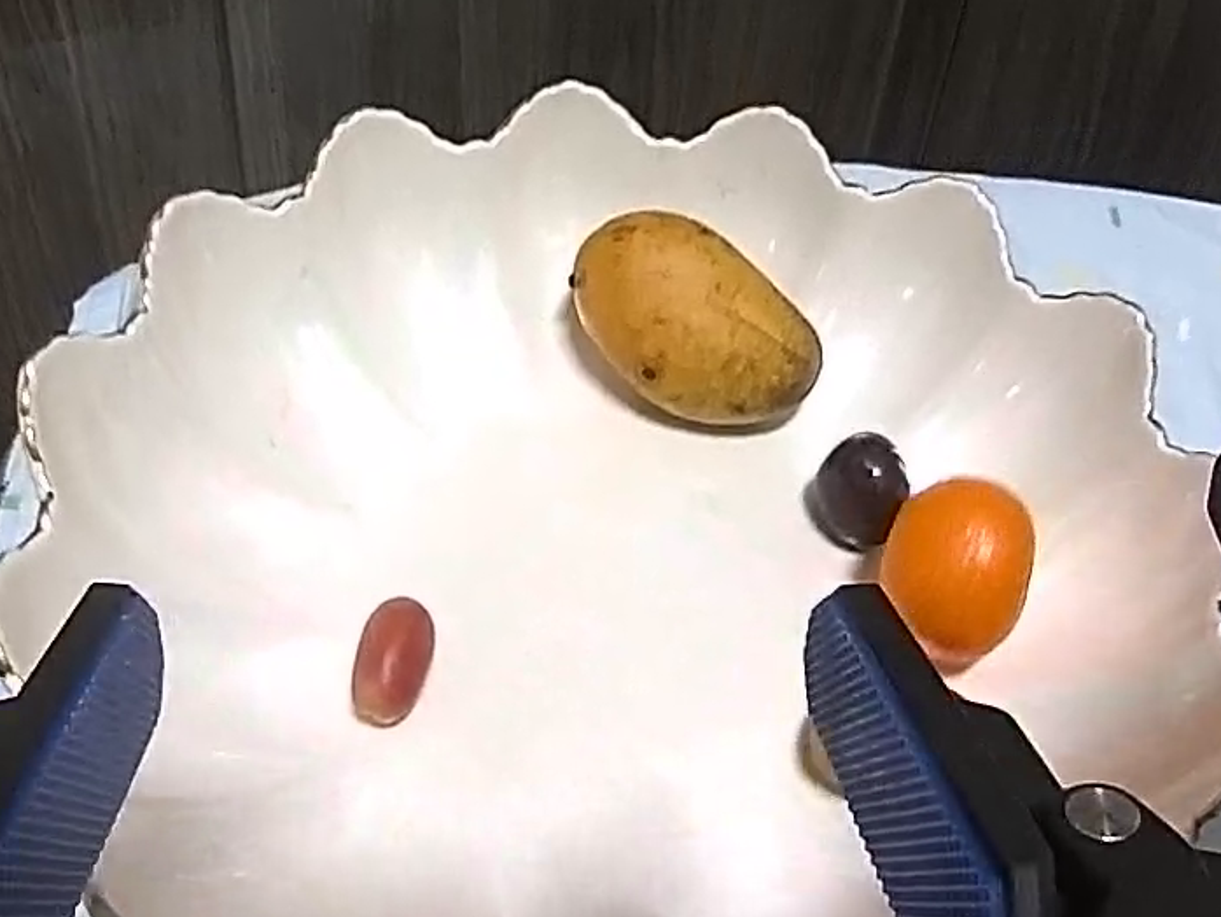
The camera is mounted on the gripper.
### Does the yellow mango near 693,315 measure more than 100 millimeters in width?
No

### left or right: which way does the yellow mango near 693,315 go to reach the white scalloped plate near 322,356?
left

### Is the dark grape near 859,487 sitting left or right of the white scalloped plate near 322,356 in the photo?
right

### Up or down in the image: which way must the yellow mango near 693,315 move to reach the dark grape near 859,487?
down

